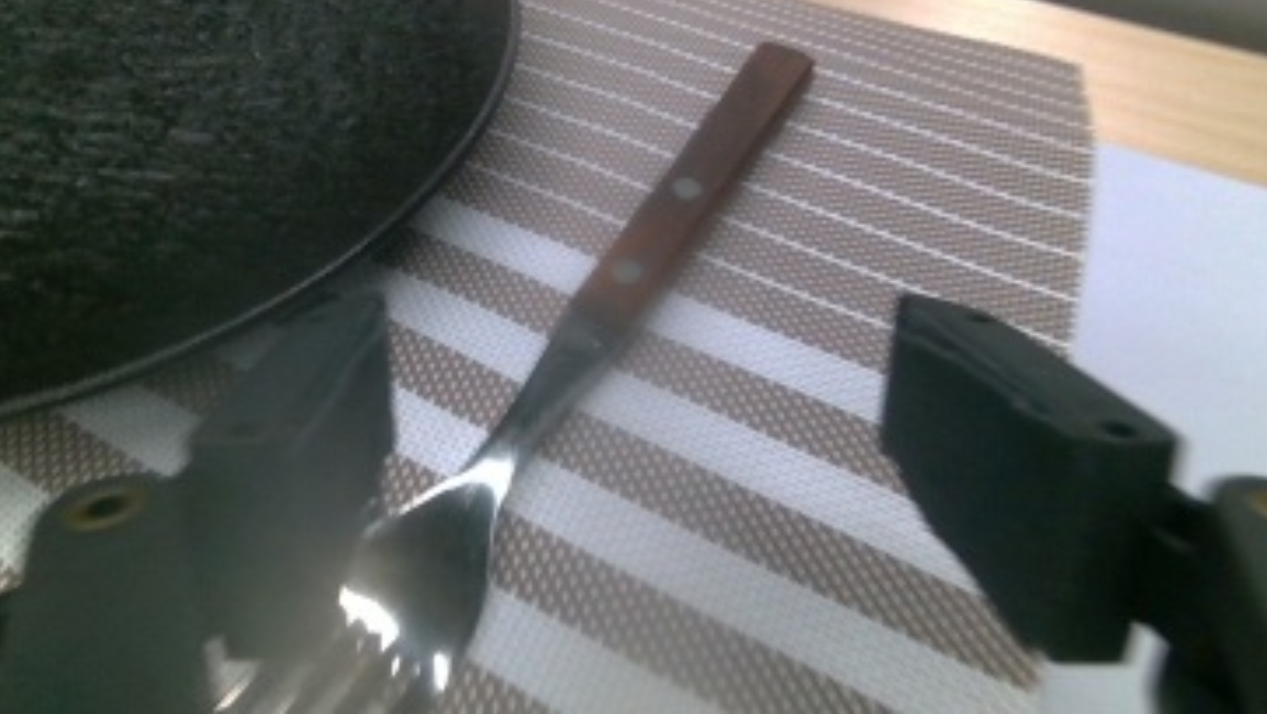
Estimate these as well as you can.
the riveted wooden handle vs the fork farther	the riveted wooden handle
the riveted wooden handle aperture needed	13 millimetres
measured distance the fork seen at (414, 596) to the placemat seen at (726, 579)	49 millimetres
